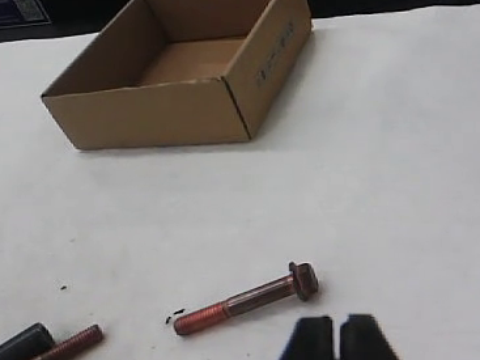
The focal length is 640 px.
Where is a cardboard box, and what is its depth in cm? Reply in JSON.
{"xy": [190, 66], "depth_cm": 53.5}
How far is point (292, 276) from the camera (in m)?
0.315
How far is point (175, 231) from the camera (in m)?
0.383
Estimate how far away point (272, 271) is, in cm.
33.8
